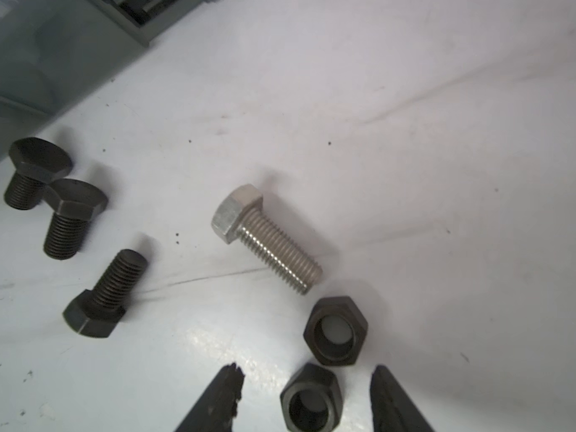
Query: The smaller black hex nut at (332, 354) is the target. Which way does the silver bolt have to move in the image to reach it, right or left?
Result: right
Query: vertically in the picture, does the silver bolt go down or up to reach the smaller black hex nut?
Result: down
